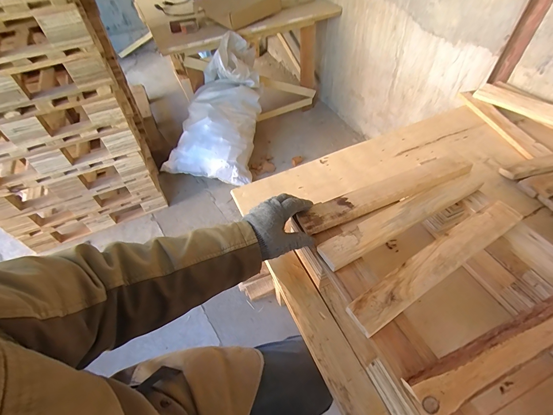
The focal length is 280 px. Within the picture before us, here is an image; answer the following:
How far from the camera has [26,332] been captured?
22.4cm

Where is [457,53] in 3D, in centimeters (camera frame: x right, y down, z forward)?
(67.8, -57.7, 104.8)

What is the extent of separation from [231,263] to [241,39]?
1.425 m

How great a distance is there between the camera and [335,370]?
45.3 cm

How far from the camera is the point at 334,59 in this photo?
5.838ft

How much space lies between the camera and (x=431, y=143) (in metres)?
0.813

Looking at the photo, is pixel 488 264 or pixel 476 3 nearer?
pixel 488 264

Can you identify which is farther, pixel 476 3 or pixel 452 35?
pixel 452 35

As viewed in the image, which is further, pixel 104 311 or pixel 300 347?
pixel 300 347

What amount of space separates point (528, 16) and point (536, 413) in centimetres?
100.4

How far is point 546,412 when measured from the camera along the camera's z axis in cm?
42.0

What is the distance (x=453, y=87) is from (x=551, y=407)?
1.079m

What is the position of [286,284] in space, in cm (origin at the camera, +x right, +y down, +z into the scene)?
(2.0, 15.2, 55.1)

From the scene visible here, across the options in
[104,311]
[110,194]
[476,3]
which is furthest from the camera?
[110,194]

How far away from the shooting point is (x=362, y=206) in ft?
1.631

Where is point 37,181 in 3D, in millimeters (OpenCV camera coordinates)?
(-970, -107, 1133)

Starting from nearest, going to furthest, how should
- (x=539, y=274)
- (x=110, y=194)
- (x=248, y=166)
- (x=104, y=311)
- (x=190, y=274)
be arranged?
(x=104, y=311)
(x=190, y=274)
(x=539, y=274)
(x=110, y=194)
(x=248, y=166)

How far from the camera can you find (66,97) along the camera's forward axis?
39.55 inches

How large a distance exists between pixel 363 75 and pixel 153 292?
1627 millimetres

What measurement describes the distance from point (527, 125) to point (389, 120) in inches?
28.00

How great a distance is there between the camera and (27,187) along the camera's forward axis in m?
1.135

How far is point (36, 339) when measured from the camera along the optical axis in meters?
0.232

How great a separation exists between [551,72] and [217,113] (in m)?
1.257
